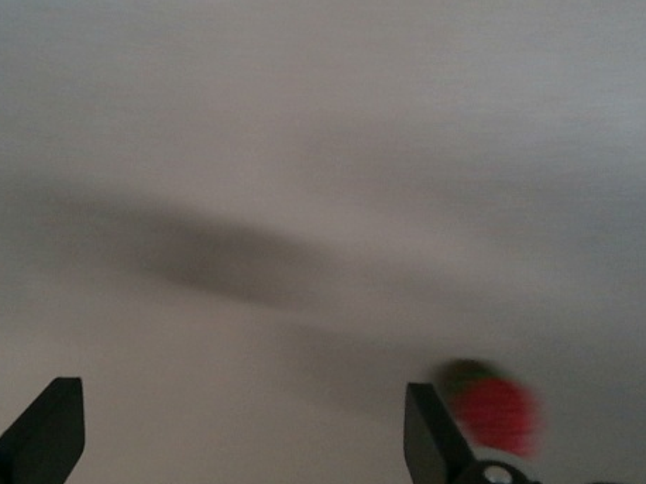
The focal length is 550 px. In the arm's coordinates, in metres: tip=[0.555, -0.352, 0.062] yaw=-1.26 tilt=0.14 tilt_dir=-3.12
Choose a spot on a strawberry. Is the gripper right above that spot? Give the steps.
Strawberry: at (498, 411)
Spot straight below the gripper: (261, 318)
Error right in the image: about 0.094 m
Error up in the image: about -0.029 m
Image right, in the arm's axes = (cos(yaw), sin(yaw)) = (cos(-1.26), sin(-1.26)) = (0.306, -0.952)
Image up, in the arm's axes = (-sin(yaw), cos(yaw)) = (0.952, 0.306)
Move = error right * image right + error up * image up = 0.094 * (0.306, -0.952) + (-0.029) * (0.952, 0.306) = (0.001, -0.098) m
Goal = tip + move = (0.555, -0.352) + (0.001, -0.098) = (0.556, -0.450) m
Distance to move = sqrt(0.001^2 + (-0.098)^2) = 0.098 m
Lined up (within 0.02 m)? 0.098 >= 0.02, so no
